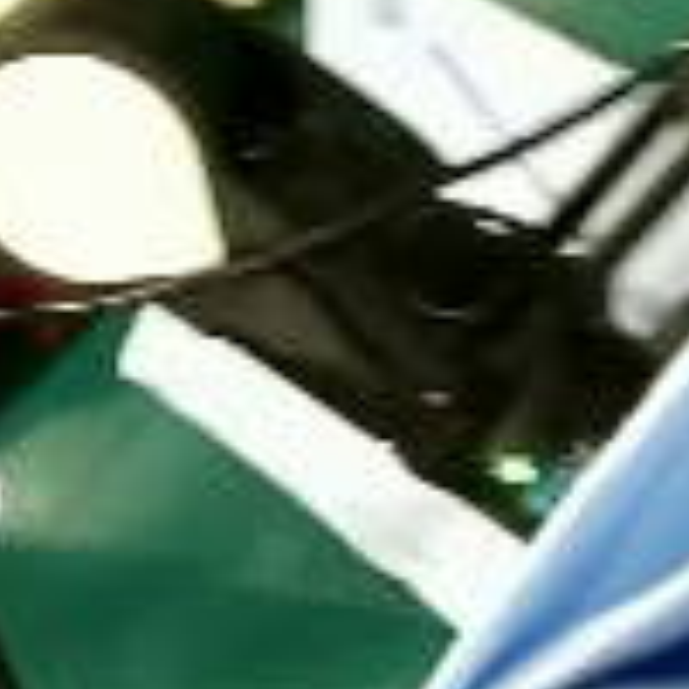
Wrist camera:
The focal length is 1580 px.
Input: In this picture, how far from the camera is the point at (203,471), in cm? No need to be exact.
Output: I'd say 61 cm.
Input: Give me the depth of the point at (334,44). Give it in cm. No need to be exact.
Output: It's about 61 cm away.
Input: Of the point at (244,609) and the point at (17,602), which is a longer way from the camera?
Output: The point at (17,602) is the farther one.
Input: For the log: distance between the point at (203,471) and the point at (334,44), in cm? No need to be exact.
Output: Around 17 cm.
